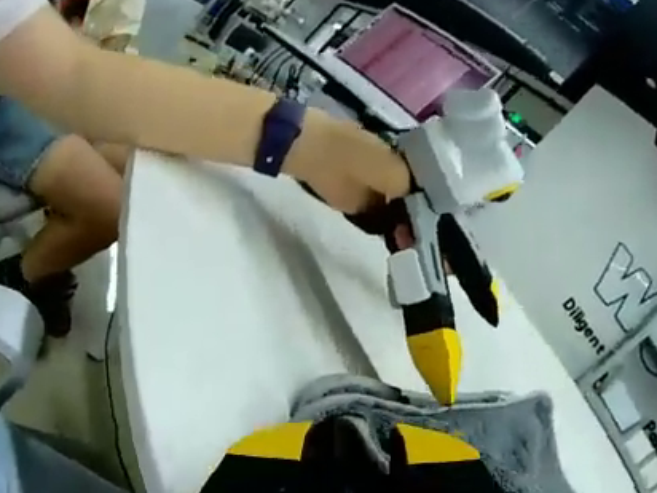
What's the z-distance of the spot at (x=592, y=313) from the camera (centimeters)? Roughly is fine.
about 197 cm
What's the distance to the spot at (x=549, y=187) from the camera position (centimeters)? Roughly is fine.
about 225 cm
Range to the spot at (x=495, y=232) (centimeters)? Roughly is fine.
about 250 cm
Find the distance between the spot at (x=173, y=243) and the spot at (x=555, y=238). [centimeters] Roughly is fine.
about 276 cm
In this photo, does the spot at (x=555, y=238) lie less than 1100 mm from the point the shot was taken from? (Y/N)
N
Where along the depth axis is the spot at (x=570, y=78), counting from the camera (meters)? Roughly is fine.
about 0.46 m
